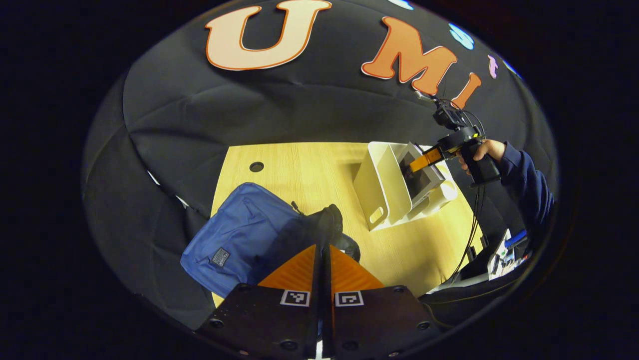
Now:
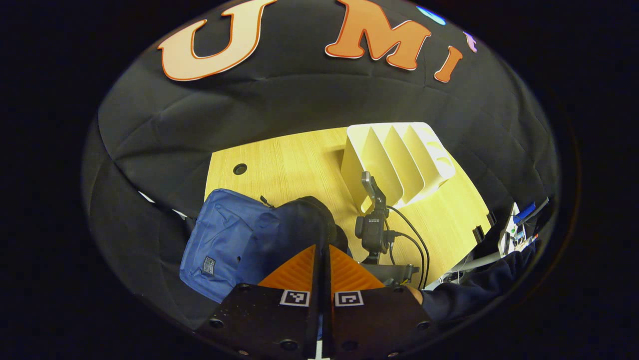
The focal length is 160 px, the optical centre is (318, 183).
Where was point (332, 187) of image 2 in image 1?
[344, 197]
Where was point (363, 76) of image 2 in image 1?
[388, 97]
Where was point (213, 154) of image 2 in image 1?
[230, 148]
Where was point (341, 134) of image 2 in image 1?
[356, 148]
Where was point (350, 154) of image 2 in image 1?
[367, 168]
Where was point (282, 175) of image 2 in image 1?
[298, 179]
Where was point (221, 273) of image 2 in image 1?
[232, 267]
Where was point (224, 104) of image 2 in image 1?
[256, 101]
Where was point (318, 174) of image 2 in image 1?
[332, 183]
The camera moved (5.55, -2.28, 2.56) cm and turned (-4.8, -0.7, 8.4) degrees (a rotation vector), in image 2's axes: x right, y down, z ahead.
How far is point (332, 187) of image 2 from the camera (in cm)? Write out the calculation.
Match in image 1: (344, 197)
Lens distortion: small
Corrected for the turn = (344, 197) rotated by (4.8, 0.7, -8.4) degrees = (347, 180)
Parallax in x = 347 - 332 = 15 px
Pixels from centre = 347 - 318 = 29 px
Depth = (focal length * move right - pixels from centre * move ahead) / parallax = (160 * 5.55 - 29 * 2.56) / 15 = (888 - 74.24) / 15 = 813.76 / 15 = 54.3 cm
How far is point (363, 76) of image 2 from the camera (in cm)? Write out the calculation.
Match in image 1: (388, 97)
Lens distortion: too large to triangulate
Estimated depth ≈ 41.4 cm
